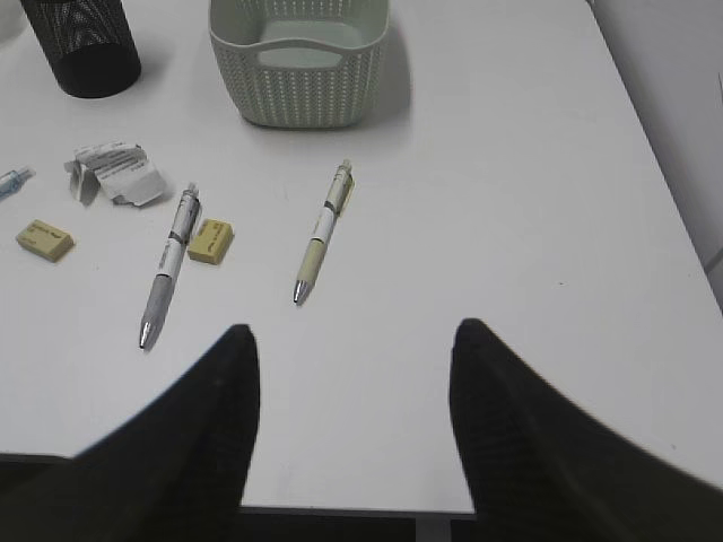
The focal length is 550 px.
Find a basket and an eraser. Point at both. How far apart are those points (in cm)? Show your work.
Basket: at (299, 61), depth ≈ 46.3 cm
Eraser: at (43, 239), depth ≈ 40.1 cm
Difference across the image ≈ 23.1 cm
Depth difference = 46.3 − 40.1 = 6.2 cm
Straight-line distance = √(difference across the image² + depth difference²) = √(23.1² + 6.2²) = 23.9 cm
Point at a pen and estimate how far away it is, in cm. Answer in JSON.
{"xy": [164, 282], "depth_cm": 38.5}
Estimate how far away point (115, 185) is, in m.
0.42
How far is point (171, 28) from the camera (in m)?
0.58
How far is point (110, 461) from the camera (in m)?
0.07
